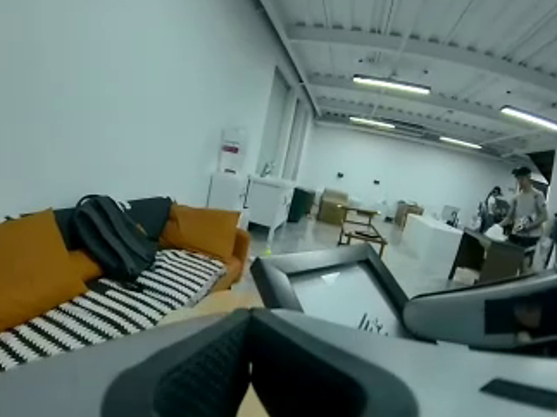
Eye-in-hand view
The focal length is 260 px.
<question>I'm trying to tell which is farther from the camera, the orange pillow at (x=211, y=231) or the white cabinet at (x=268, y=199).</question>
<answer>The white cabinet.</answer>
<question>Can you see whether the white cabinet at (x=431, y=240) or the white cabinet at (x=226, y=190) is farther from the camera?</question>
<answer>The white cabinet at (x=431, y=240).</answer>
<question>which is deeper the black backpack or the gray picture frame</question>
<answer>The black backpack.</answer>
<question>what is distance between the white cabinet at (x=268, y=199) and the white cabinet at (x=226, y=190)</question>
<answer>~1059 millimetres.</answer>
